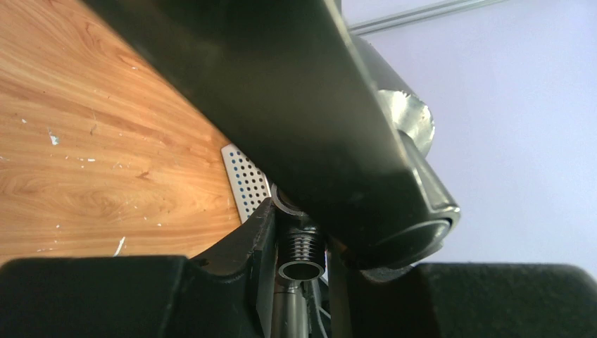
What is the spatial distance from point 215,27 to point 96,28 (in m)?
0.423

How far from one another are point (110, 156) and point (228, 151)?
9.88 inches

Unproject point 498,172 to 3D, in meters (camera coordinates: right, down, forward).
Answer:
(0.512, 0.002, 0.794)

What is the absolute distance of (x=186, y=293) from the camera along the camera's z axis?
4.3 centimetres

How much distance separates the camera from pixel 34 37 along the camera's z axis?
11.64 inches

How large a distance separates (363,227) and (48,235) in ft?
1.094

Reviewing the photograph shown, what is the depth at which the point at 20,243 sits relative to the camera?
0.859ft

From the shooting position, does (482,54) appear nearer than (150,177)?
No

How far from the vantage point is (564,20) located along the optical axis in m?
0.801

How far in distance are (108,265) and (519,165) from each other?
949 millimetres

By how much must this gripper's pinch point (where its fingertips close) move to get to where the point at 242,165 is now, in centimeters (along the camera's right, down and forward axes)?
(-11.9, -3.2, 44.3)

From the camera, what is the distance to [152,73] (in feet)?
1.460

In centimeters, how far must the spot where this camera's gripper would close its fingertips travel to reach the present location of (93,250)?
29.2

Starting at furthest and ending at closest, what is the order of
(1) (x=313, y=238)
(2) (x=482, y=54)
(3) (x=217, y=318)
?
(2) (x=482, y=54), (1) (x=313, y=238), (3) (x=217, y=318)

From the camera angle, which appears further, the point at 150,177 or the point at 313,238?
the point at 150,177

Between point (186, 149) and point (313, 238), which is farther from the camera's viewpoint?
point (186, 149)

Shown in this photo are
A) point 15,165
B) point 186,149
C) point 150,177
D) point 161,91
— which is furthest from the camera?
point 186,149

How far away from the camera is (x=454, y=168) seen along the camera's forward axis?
827mm

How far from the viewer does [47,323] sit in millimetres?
30

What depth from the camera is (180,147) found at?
1.592 feet

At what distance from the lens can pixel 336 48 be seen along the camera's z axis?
0.053 metres

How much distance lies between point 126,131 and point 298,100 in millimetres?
402

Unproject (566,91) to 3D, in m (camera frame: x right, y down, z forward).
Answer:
(0.678, -0.207, 0.774)

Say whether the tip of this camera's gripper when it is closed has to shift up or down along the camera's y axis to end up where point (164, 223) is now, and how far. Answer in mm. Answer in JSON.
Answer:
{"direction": "down", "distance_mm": 54}

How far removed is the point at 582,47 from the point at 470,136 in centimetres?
35.2

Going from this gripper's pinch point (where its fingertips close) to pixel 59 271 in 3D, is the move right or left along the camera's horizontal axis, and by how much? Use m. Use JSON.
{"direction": "left", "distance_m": 0.026}

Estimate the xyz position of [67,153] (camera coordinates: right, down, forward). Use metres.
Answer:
(-0.245, -0.019, 0.311)
